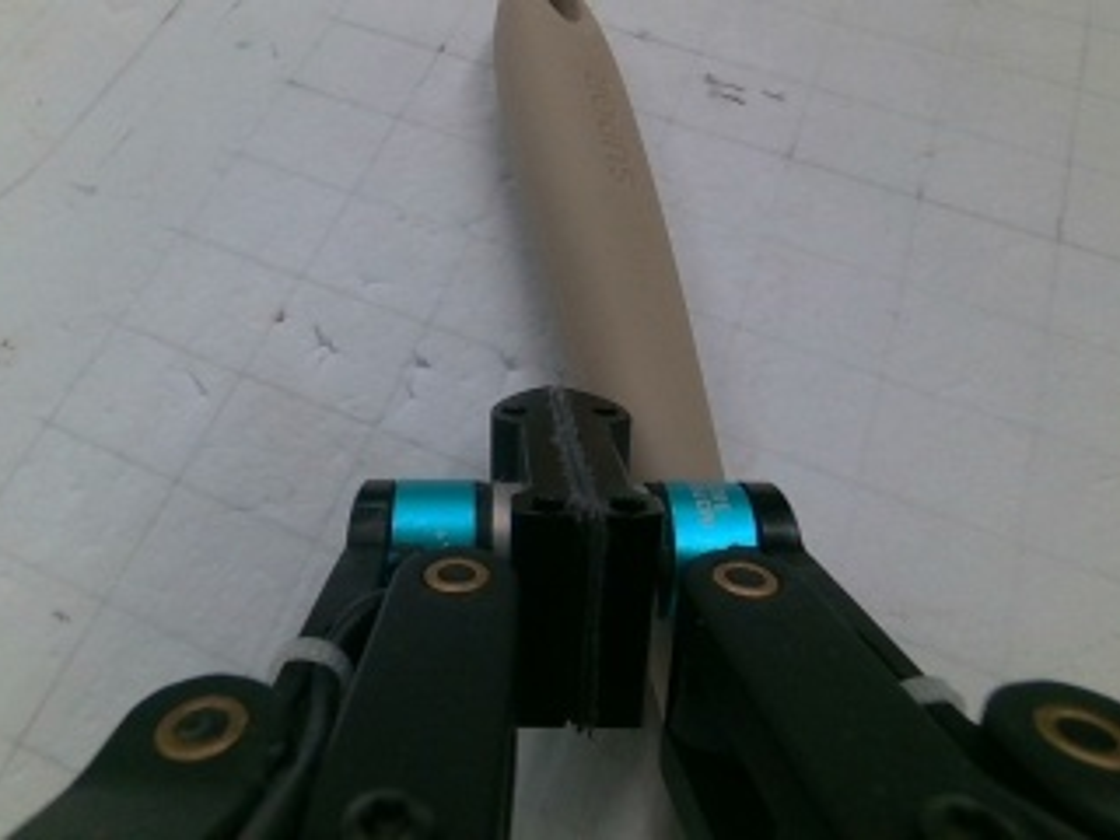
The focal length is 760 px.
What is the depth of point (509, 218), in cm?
13.5
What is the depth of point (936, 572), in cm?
11.0
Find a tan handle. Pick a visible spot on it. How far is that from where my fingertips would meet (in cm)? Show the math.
Where the fingertips would meet: at (544, 470), depth ≈ 11.4 cm
Tan handle: at (596, 218), depth ≈ 10.1 cm
Ahead = object depth - fingertip depth = 10.1 - 11.4 = -1.3 cm
Right of the fingertips ≈ 0.6 cm
Down from the fingertips ≈ -3.4 cm
Straight-line distance = sqrt(ahead^2 + right^2 + down^2) = sqrt((-1.3)^2 + 0.6^2 + (-3.4)^2) = 3.7 cm
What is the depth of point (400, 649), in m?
0.057
